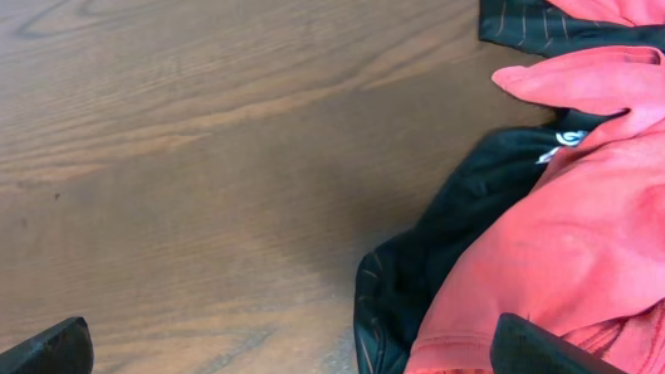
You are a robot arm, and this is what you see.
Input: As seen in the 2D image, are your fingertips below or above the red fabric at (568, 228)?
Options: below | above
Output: below
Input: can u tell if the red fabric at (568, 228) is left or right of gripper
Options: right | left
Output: right
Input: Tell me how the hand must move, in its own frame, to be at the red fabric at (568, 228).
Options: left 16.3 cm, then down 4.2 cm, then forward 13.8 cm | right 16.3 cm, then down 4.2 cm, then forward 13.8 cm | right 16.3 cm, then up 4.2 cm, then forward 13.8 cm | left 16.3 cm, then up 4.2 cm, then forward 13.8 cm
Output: right 16.3 cm, then down 4.2 cm, then forward 13.8 cm
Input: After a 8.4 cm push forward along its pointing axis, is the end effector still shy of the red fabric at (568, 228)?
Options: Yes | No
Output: Yes
